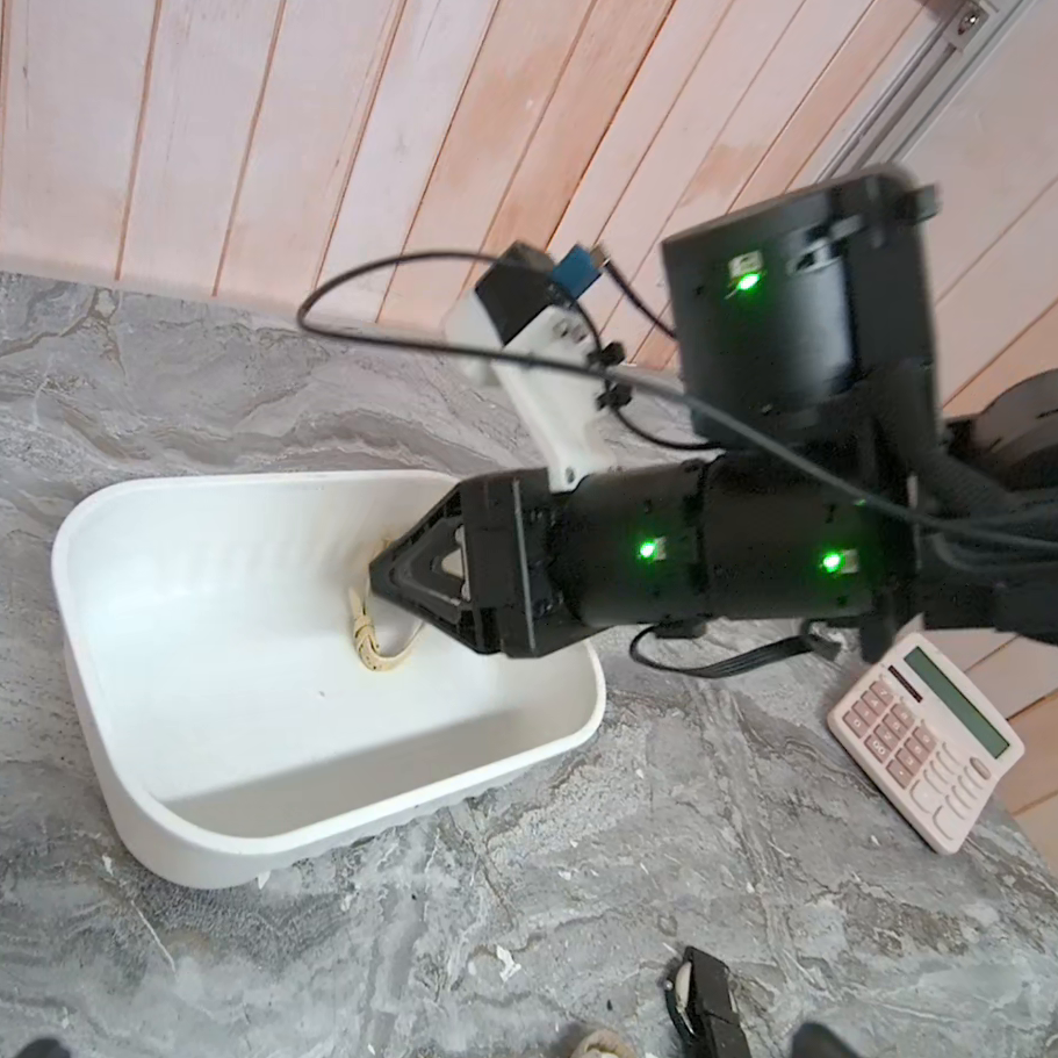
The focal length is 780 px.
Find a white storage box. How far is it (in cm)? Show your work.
Pixel: (260, 748)
Opposite edges: (258, 475), (386, 827)
Apparent size = √((386 - 258)² + (827 - 475)²) = 375 px
Real size ≈ 16.2 cm
Depth = focal length · real size / apparent size = 780 · 16.2 / 375 = 33.7 cm
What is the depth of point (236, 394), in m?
0.484
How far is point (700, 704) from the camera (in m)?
0.519
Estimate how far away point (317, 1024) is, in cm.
30.2
